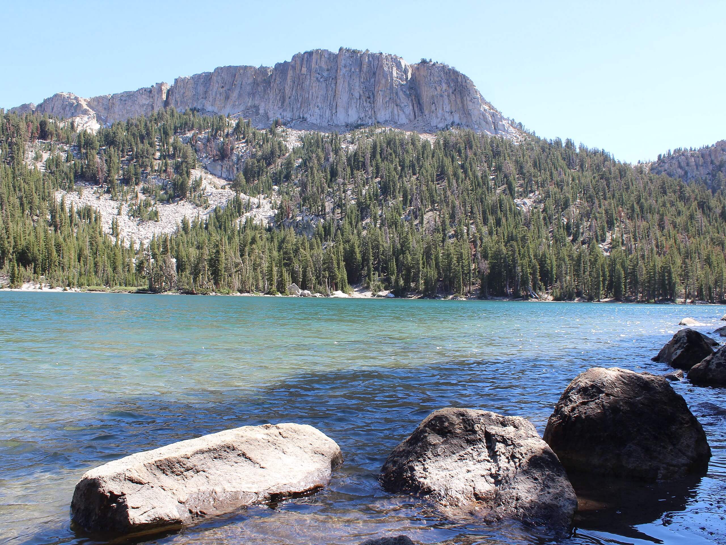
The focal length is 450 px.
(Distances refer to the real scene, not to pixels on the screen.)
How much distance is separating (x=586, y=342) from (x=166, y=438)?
26417 millimetres

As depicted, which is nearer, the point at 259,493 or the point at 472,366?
the point at 259,493

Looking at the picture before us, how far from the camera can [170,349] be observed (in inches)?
884

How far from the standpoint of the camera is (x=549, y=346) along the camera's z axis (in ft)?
86.5

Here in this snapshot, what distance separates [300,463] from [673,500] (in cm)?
558

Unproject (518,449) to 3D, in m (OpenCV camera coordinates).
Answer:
(2.35, 2.68, 6.84)

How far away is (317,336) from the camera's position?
2962cm

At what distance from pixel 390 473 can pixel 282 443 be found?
183cm

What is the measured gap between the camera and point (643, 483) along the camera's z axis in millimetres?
7258

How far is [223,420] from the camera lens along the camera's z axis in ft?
34.6

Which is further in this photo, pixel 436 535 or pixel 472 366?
pixel 472 366

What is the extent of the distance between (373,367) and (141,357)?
10239mm

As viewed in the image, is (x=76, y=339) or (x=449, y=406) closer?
(x=449, y=406)

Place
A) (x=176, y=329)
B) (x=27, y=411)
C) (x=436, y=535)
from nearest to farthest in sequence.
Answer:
(x=436, y=535) < (x=27, y=411) < (x=176, y=329)

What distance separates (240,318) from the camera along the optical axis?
4525 centimetres

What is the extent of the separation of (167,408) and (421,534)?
833cm

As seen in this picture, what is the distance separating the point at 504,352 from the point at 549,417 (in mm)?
14158

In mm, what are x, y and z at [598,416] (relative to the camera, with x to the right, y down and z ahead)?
(4150, 2544, 7969)

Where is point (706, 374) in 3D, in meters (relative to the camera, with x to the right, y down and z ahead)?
(11.54, 3.42, 15.20)

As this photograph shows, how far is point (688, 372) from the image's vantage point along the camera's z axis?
1591 cm

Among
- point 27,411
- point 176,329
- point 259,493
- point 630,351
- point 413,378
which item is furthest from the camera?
point 176,329

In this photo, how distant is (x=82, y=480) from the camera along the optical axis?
5848mm

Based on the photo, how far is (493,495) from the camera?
6.39 m
